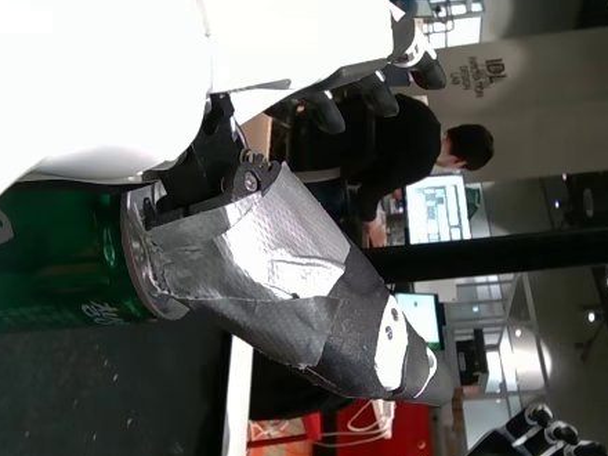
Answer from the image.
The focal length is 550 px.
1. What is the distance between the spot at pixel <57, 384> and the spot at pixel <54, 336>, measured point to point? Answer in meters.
About 0.026 meters.
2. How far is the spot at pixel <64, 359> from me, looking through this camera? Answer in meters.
The depth is 0.309 meters.
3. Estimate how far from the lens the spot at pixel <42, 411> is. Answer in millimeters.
I'd say 288 millimeters.
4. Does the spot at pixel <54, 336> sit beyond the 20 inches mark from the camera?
no
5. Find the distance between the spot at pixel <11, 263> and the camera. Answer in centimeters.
It's roughly 13.9 centimeters from the lens.
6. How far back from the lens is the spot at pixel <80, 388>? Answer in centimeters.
About 32.1 centimeters.
